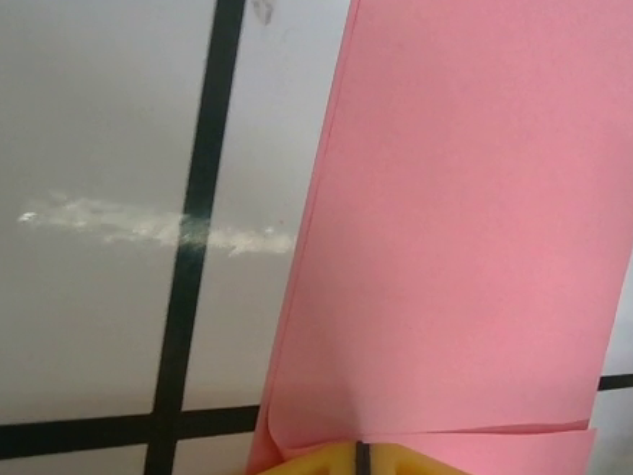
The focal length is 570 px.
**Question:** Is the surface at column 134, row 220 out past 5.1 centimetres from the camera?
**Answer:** yes

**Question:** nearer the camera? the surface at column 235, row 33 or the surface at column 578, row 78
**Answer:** the surface at column 235, row 33

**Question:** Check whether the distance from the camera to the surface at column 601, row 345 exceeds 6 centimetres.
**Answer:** yes

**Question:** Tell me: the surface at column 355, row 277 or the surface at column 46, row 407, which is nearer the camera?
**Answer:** the surface at column 46, row 407

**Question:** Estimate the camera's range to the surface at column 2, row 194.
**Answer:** approx. 6.0 centimetres

